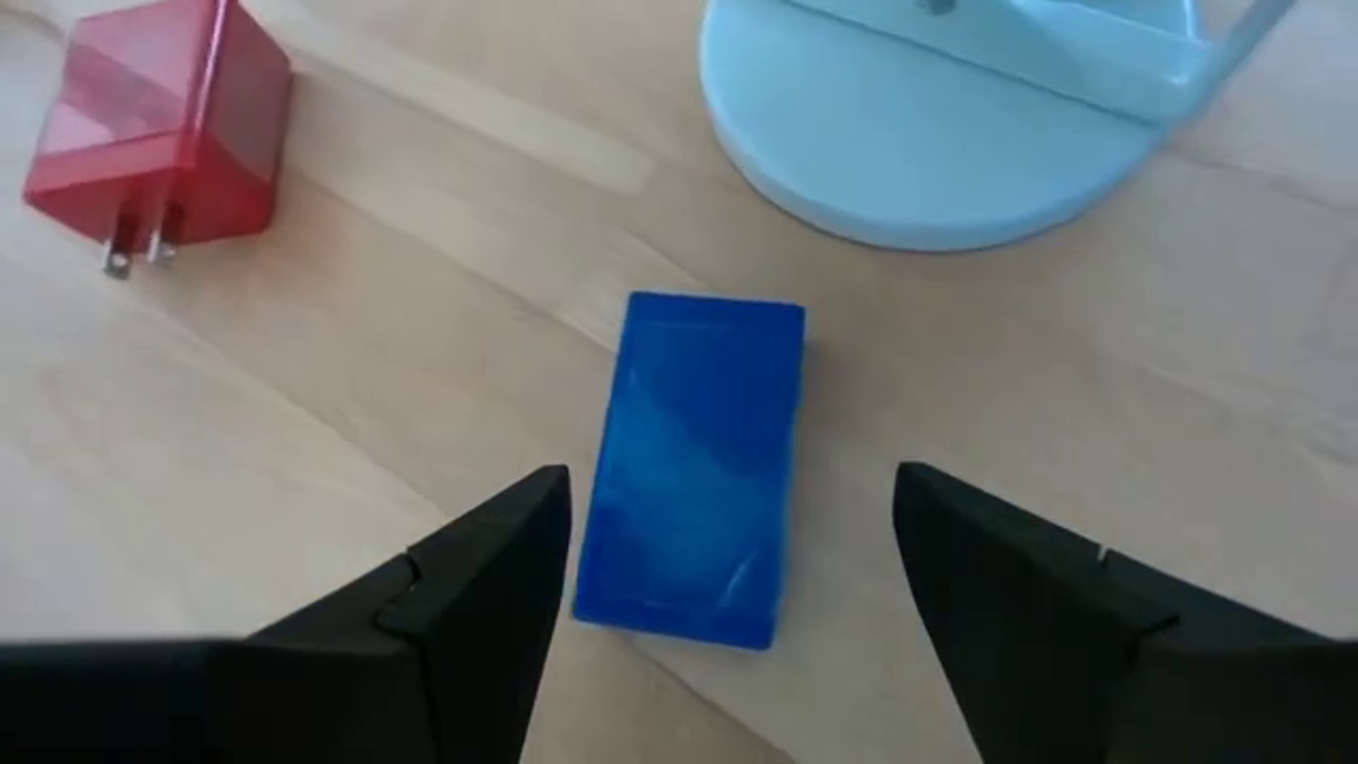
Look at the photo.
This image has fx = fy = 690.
**Question:** Exceeds 2 cm in width: the blue block @ x=694, y=461?
**Answer:** yes

**Question:** How long is the blue block @ x=694, y=461 in actual size?
**Answer:** 6.0 cm

**Question:** The red block @ x=158, y=128 or the blue block @ x=694, y=461: which one is nearer the camera?
**Answer:** the blue block

**Question:** How much is the distance from the red block @ x=158, y=128 to the blue block @ x=694, y=461?
**Answer:** 14.8 cm

